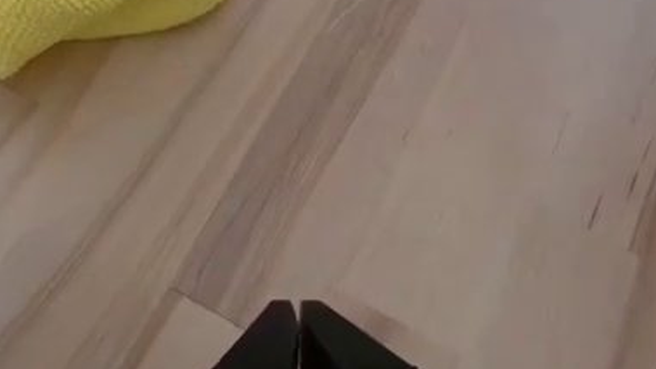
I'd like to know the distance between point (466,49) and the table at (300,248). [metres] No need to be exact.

around 0.10 m

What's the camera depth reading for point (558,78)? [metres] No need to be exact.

around 0.23 m

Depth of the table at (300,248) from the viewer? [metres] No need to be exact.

around 0.18 m

